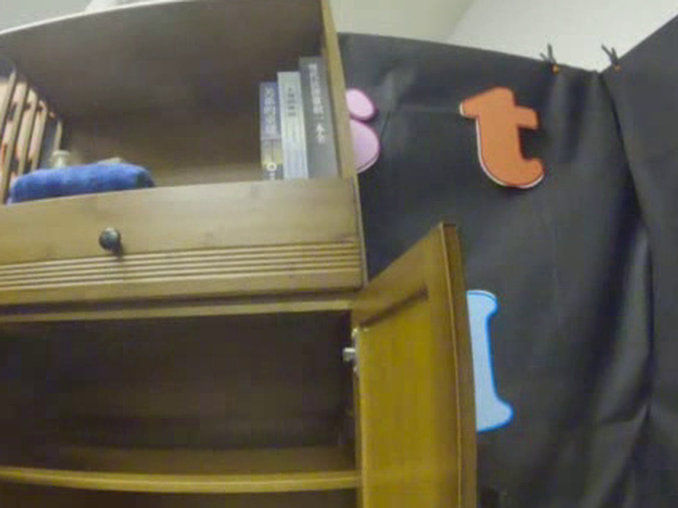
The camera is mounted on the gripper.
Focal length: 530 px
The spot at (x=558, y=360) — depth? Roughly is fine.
94 centimeters
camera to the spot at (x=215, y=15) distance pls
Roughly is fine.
76 centimeters
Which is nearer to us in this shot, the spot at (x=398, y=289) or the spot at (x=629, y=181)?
the spot at (x=398, y=289)
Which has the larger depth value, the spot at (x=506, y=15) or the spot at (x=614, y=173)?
the spot at (x=506, y=15)
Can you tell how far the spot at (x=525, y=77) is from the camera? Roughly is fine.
117 centimeters
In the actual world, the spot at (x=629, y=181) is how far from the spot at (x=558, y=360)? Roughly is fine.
51 centimeters
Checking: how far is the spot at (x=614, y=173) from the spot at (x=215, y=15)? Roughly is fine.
92 centimeters
